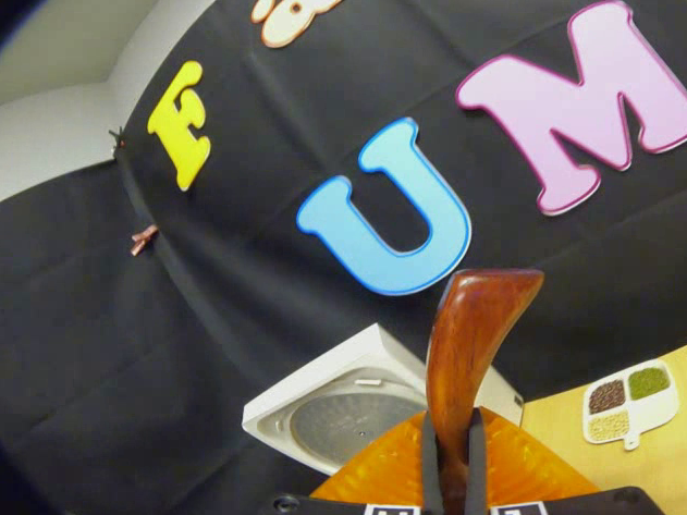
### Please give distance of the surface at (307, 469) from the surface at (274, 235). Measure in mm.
780 mm

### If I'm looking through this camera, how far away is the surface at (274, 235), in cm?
76.0 cm

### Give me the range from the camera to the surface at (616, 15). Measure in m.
0.291 m

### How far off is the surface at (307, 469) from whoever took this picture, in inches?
34.6 in

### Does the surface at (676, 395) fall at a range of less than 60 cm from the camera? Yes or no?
yes

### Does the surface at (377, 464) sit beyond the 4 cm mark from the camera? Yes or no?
yes

